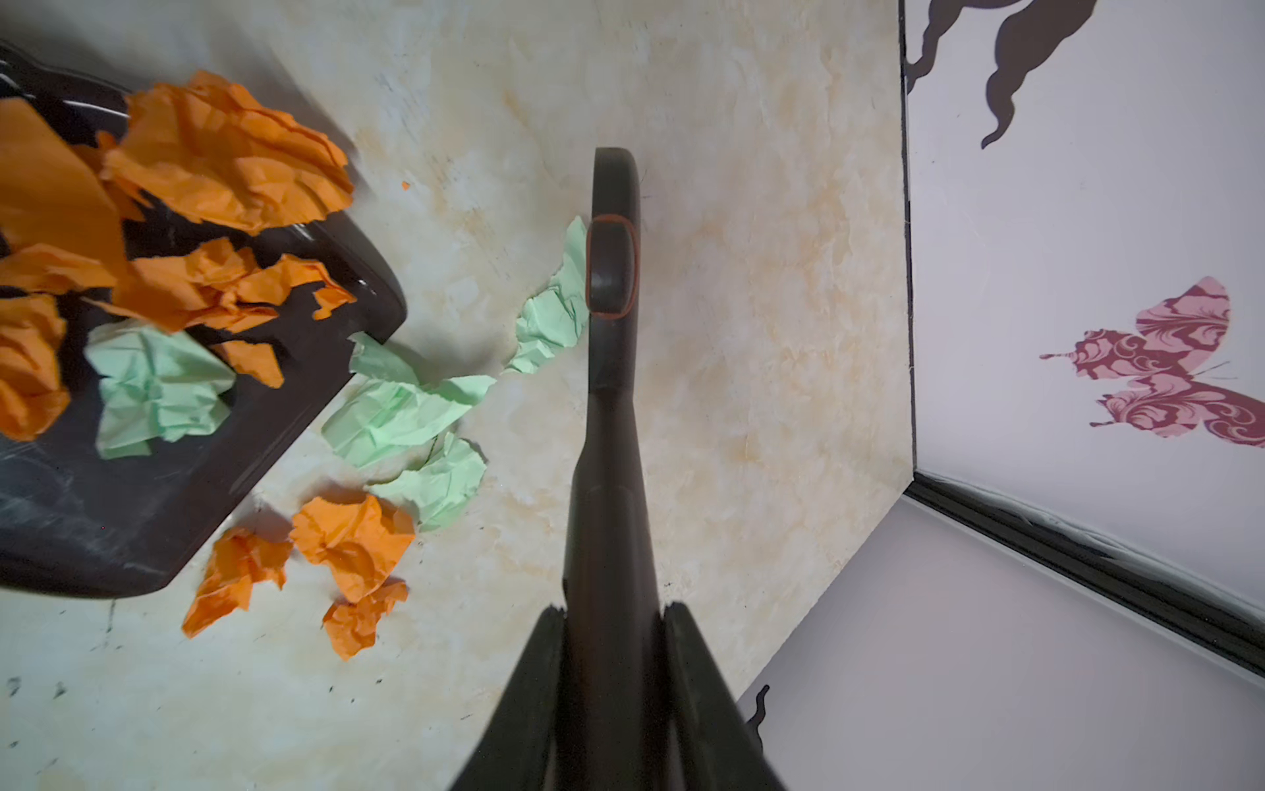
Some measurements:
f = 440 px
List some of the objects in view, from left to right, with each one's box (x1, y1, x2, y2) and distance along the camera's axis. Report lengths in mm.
crumpled orange paper: [72, 131, 151, 221]; 152 mm
crumpled light green paper: [84, 320, 236, 459]; 170 mm
crumpled orange paper: [94, 237, 355, 333]; 169 mm
crumpled orange paper: [105, 72, 353, 234]; 150 mm
crumpled orange paper: [183, 527, 291, 638]; 203 mm
crumpled orange paper: [211, 340, 284, 389]; 191 mm
crumpled orange paper: [290, 494, 414, 604]; 238 mm
crumpled light green paper: [322, 333, 495, 467]; 221 mm
crumpled orange paper: [323, 581, 408, 660]; 242 mm
crumpled light green paper: [366, 433, 486, 531]; 260 mm
crumpled light green paper: [507, 217, 589, 373]; 272 mm

